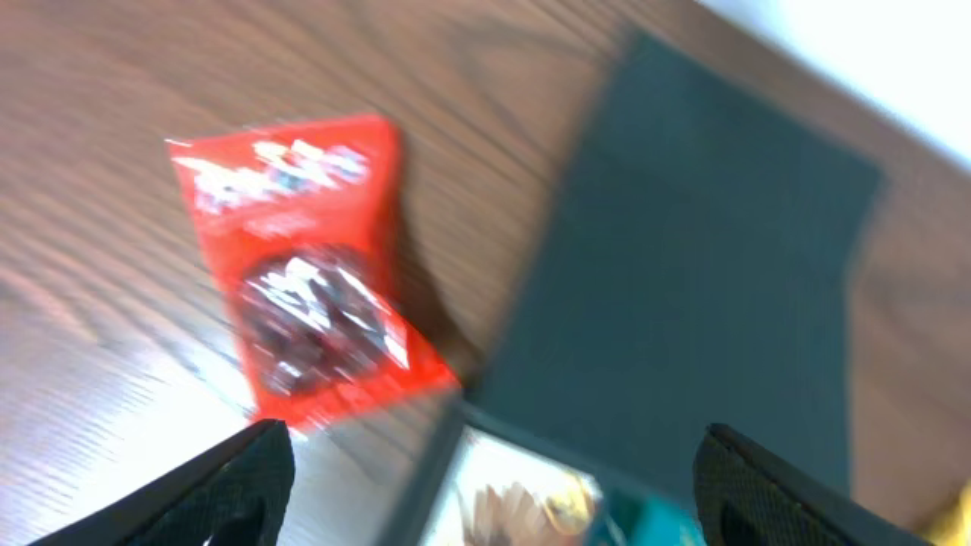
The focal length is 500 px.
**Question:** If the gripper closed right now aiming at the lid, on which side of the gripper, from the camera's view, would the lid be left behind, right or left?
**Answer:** right

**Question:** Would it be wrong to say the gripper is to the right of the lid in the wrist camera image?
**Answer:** yes

